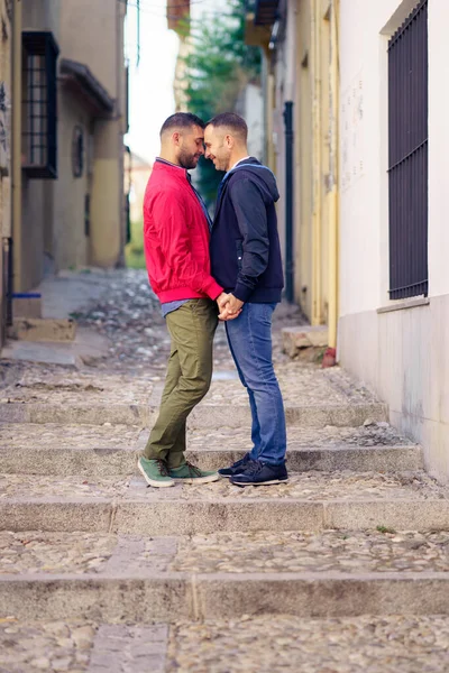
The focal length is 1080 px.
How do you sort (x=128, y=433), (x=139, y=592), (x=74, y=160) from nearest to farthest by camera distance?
(x=139, y=592) → (x=128, y=433) → (x=74, y=160)

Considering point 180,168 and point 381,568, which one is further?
point 180,168

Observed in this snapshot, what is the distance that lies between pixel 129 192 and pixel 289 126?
1312cm

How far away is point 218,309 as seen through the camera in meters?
5.25

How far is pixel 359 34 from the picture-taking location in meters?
8.00

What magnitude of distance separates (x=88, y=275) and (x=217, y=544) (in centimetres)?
1552

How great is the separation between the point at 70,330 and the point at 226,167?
619cm

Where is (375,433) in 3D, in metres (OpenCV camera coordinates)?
(0.91, 0.58, 6.49)

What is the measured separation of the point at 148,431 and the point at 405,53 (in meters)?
2.81

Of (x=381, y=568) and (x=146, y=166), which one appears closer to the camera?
(x=381, y=568)

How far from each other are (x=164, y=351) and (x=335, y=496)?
627 cm

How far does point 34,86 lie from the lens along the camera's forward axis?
1439cm

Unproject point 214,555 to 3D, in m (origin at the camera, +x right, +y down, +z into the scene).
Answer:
(-0.04, 0.90, 4.42)

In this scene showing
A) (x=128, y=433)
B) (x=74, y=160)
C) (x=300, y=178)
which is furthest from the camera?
(x=74, y=160)

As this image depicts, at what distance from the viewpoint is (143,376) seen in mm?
9312

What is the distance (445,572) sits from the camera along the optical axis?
4109 millimetres

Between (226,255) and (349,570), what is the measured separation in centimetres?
171

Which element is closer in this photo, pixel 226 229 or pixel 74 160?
pixel 226 229

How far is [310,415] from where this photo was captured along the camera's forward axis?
6.97m

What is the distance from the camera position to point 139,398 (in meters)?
7.69

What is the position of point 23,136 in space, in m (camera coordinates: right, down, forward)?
(-2.65, -2.64, 14.20)

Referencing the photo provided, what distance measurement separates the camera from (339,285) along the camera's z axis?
9.36 meters

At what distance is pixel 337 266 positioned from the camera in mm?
9438
